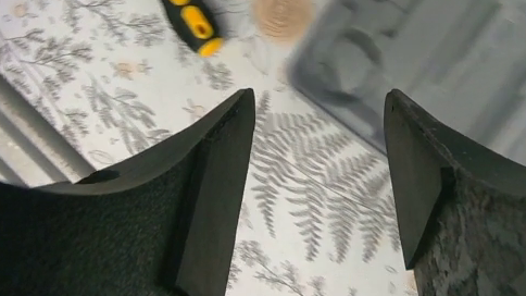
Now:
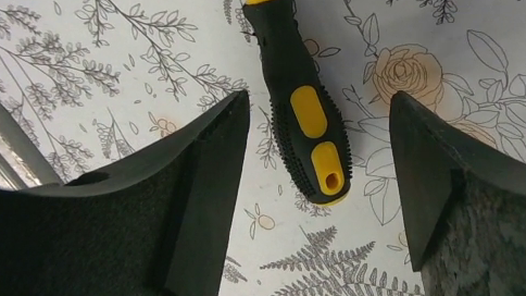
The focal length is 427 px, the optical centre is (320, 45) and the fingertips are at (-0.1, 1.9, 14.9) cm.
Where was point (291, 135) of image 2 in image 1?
[170, 9]
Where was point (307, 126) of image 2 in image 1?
[175, 0]
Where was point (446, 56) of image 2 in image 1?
out of view
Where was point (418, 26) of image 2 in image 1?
out of view
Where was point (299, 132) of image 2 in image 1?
[173, 5]
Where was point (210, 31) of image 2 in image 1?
out of view
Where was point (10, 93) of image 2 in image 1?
[33, 92]
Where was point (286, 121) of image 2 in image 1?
[164, 3]
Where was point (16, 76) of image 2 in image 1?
[35, 78]
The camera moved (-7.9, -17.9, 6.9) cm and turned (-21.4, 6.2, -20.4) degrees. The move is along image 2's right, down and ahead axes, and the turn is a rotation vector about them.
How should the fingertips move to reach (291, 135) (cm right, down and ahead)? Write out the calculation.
Match in image 1: (170, 9)
Lens distortion: small
With the camera's turn undone = (170, 9) rotated by (21.4, -6.2, 20.4) degrees = (149, -241)
Parallax in y = -241 - 135 = -376 px
Pixels from centre = -241 - 45 = -286 px
Depth = (focal length × move down - pixels from centre × move ahead) / parallax = (427 × (-17.9) - (-286) × 6.9) / (-376) = (-7643.3 - (-1973.4)) / (-376) = -5669.9 / (-376) = 15.1 cm
Right of the camera = (x - centre x) × depth / focal length = (291 - 320) × 15.1 / 427 = -1.0 cm
Down from the camera = (y - centre y) × depth / focal length = (135 - 45) × 15.1 / 427 = 3.2 cm
From the fingertips = (right, down, depth) - fingertips = (-1.0, 3.2, 15.1) - (-0.1, 1.9, 14.9) = (-0.9, 1.3, 0.2) cm
If I closed now, would that point be between the fingertips? yes
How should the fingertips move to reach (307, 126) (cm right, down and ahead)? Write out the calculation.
Match in image 1: (175, 0)
Lens distortion: small
With the camera's turn undone = (175, 0) rotated by (21.4, -6.2, 20.4) degrees = (158, -250)
Parallax in y = -250 - 126 = -376 px
Pixels from centre = -250 - 45 = -295 px
Depth = (focal length × move down - pixels from centre × move ahead) / parallax = (427 × (-17.9) - (-295) × 6.9) / (-376) = (-7643.3 - (-2035.5)) / (-376) = -5607.8 / (-376) = 14.9 cm
Right of the camera = (x - centre x) × depth / focal length = (307 - 320) × 14.9 / 427 = -0.5 cm
Down from the camera = (y - centre y) × depth / focal length = (126 - 45) × 14.9 / 427 = 2.8 cm
From the fingertips = (right, down, depth) - fingertips = (-0.5, 2.8, 14.9) - (-0.1, 1.9, 14.9) = (-0.4, 0.9, 0.0) cm
If I closed now, would that point be between the fingertips? yes
